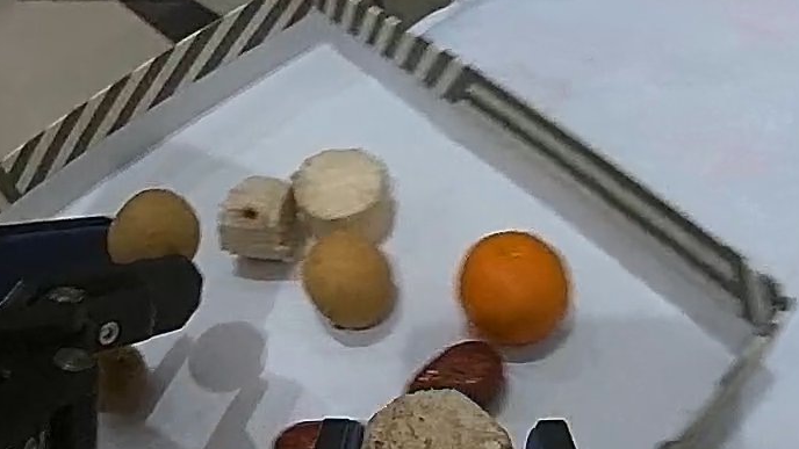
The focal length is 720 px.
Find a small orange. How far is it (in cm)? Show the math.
Location: (511, 283)
Edges: (513, 231), (513, 346)
Size in pixels = 346 - 231 = 115 px
True size: about 3.1 cm
Distance from the camera = focal length * true size / size in pixels = 720 * 3.1 / 115 = 19.4 cm
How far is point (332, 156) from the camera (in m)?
0.230
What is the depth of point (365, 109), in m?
0.271
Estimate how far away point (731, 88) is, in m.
0.257
